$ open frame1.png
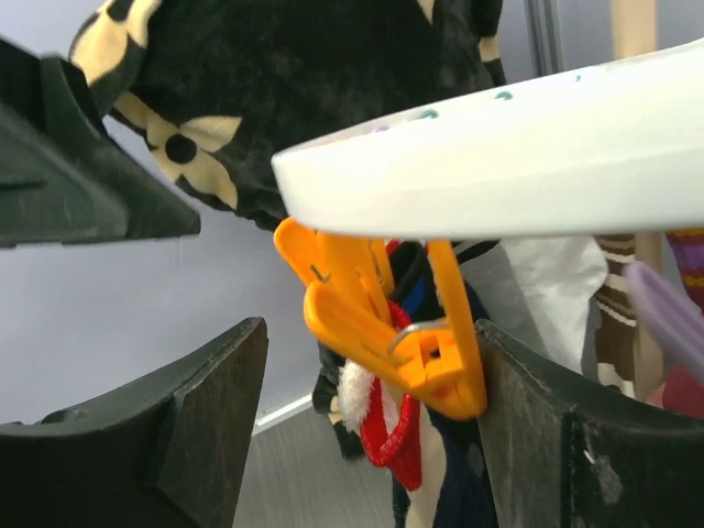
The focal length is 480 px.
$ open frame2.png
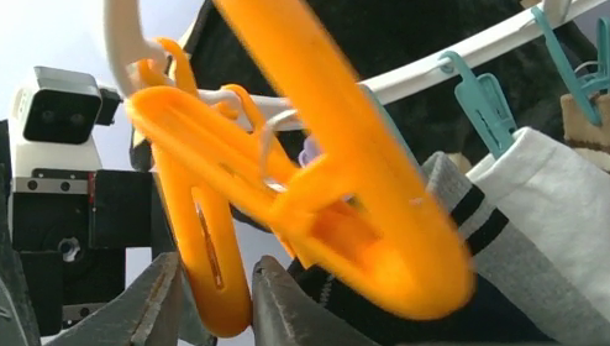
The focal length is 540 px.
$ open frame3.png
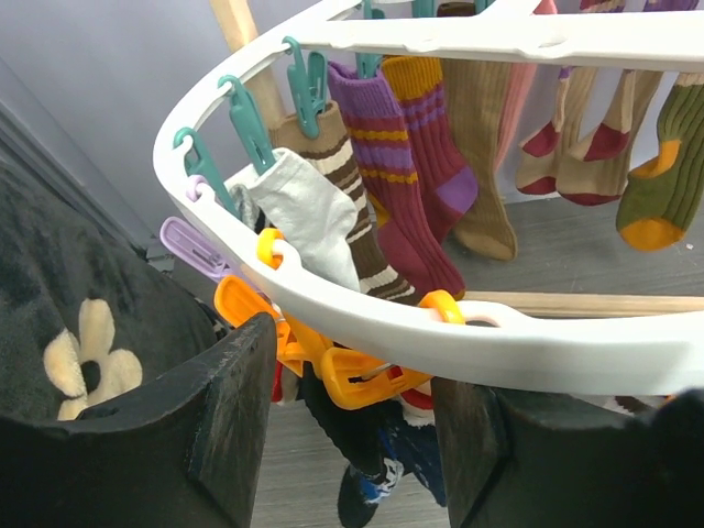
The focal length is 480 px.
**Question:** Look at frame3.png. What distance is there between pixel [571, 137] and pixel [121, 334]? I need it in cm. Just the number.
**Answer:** 43.9

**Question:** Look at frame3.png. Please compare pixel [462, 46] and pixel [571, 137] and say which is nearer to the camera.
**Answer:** pixel [462, 46]

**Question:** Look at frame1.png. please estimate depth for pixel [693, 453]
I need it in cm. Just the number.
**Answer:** 4.5

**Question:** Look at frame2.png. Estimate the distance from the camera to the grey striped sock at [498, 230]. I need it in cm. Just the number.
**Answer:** 30.4

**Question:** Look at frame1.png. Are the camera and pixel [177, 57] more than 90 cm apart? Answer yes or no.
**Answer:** no

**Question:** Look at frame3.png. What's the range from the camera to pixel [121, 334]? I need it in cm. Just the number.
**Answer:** 36.4

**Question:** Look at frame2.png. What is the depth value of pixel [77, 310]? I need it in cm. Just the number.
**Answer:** 30.7

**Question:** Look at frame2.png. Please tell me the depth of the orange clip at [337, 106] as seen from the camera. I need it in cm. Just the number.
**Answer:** 9.0

